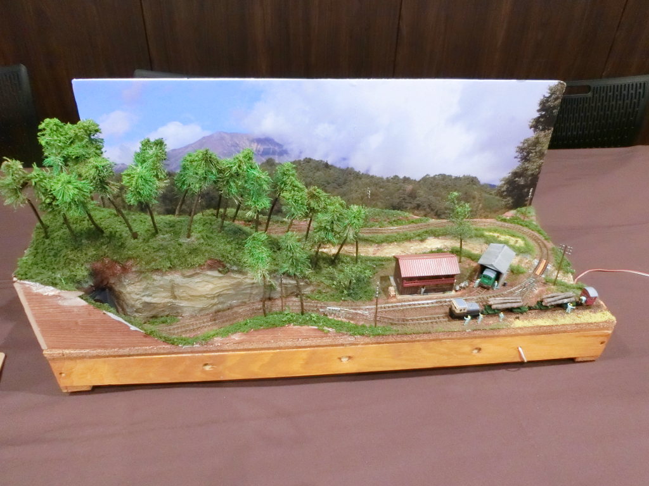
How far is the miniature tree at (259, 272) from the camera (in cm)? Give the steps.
Edge pixels: (264, 232), (264, 315)
Real size ≈ 12.5 cm
Apparent size = 315 - 232 = 83 px
Focal length ≈ 470 px
Depth = focal length * real size / apparent size = 470 * 12.5 / 83 = 70.8 cm
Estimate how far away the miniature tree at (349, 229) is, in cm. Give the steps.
Edge pixels: (350, 205), (336, 261)
Real size ≈ 10.1 cm
Apparent size = sqrt((350 - 336)^2 + (261 - 205)^2) = 58 px
Depth = focal length * real size / apparent size = 470 * 10.1 / 58 = 81.8 cm
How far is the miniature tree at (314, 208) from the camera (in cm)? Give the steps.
Edge pixels: (309, 186), (307, 239)
Real size ≈ 9.3 cm
Apparent size = sqrt((309 - 307)^2 + (239 - 186)^2) = 53 px
Depth = focal length * real size / apparent size = 470 * 9.3 / 53 = 82.5 cm
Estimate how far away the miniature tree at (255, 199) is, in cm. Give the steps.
Edge pixels: (257, 167), (256, 231)
Real size ≈ 11.0 cm
Apparent size = sqrt((257 - 256)^2 + (231 - 167)^2) = 64 px
Depth = focal length * real size / apparent size = 470 * 11.0 / 64 = 80.8 cm
